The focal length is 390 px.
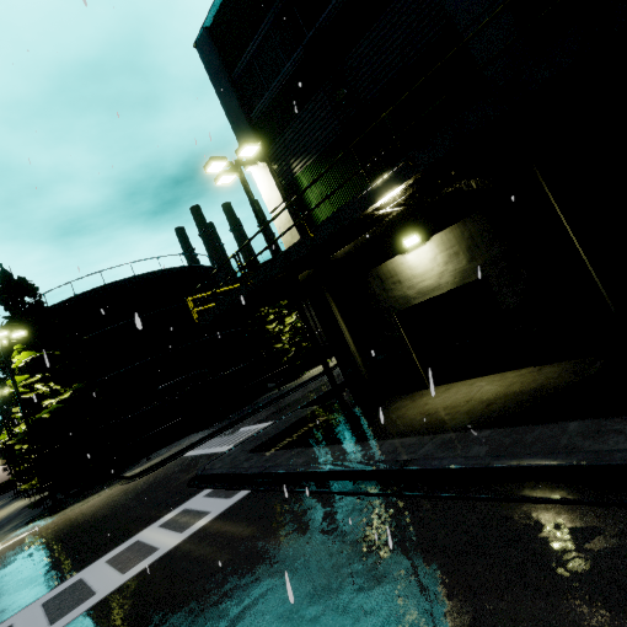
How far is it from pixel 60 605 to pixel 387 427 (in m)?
8.14

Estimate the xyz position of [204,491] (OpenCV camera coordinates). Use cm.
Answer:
(-344, 550, 1272)

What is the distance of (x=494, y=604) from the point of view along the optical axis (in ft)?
13.5

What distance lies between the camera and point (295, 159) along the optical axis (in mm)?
12827

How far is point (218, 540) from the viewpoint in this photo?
851 centimetres

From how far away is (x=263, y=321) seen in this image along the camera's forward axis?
3589cm

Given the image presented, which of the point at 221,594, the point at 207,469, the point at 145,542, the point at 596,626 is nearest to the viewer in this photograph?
the point at 596,626

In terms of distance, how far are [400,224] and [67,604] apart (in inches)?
463

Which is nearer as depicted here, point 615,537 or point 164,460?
point 615,537

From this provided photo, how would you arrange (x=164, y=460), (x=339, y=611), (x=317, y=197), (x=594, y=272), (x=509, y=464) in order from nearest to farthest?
1. (x=339, y=611)
2. (x=509, y=464)
3. (x=594, y=272)
4. (x=317, y=197)
5. (x=164, y=460)

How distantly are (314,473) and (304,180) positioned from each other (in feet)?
29.1

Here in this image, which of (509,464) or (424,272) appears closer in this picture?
(509,464)

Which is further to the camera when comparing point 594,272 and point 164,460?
point 164,460

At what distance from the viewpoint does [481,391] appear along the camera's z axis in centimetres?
954

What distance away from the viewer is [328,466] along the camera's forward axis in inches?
355

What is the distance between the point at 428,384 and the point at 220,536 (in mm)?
6763

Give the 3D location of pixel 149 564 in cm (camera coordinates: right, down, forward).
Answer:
(-357, 538, 885)

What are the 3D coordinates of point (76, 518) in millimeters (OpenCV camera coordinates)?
(-10329, 8804, 17531)

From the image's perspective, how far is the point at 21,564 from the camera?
45.1 feet

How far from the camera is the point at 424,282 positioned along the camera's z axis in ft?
35.7

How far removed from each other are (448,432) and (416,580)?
3562 millimetres

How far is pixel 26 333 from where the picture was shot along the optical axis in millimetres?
24280

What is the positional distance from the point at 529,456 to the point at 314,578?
3.46 m
